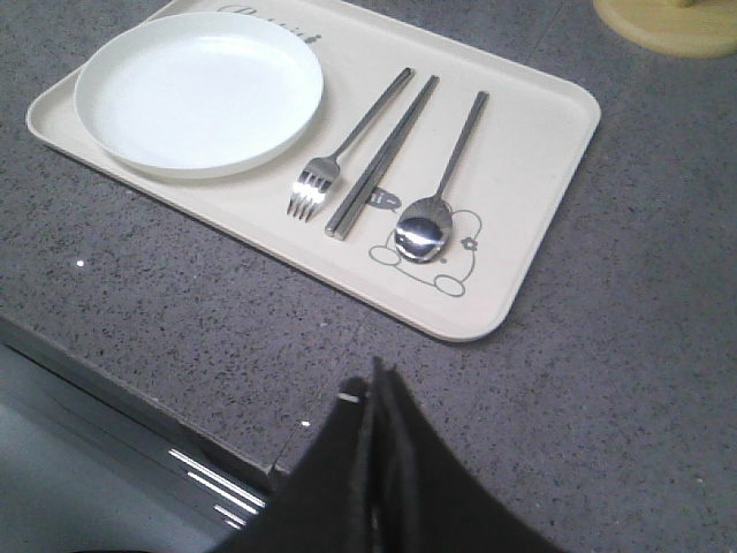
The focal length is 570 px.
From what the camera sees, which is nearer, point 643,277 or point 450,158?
point 643,277

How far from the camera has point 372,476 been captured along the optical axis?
3.55 inches

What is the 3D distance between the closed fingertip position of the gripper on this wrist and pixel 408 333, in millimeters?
229

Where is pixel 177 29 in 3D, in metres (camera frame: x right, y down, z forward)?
(-0.157, -0.195, 0.478)

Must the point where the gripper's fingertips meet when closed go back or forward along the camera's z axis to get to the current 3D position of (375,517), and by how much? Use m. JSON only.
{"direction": "back", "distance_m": 0.021}

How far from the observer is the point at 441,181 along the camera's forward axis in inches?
15.83

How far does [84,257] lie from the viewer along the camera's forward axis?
364 millimetres

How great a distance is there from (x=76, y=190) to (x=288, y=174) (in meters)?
0.145

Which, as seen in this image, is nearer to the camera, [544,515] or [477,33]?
[544,515]

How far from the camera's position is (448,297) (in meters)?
0.356

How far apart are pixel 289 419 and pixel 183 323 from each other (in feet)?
0.292

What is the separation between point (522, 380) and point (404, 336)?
0.236ft

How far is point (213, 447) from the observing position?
0.311 m

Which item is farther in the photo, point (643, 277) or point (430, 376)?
point (643, 277)

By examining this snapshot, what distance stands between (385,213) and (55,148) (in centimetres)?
24.1

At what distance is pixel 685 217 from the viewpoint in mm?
404

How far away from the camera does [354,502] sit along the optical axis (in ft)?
0.233

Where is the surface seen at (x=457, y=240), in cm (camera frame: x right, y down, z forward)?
(6.3, -1.5, 38.4)

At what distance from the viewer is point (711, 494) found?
29.7 centimetres

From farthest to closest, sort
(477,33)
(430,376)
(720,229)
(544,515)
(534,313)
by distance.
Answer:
(477,33), (720,229), (534,313), (430,376), (544,515)

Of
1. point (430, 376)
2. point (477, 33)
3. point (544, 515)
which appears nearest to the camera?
point (544, 515)

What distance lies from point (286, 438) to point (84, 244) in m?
0.186

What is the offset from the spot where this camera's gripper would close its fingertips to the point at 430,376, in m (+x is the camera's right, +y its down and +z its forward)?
(0.035, 0.034, 0.212)

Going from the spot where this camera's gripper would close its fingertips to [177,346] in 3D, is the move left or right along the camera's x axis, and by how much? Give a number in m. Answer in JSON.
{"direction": "left", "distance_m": 0.112}

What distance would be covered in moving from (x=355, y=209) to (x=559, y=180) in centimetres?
15.3

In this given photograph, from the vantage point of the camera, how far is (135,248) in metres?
0.370

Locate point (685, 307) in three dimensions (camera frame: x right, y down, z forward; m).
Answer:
(0.203, 0.028, 0.361)
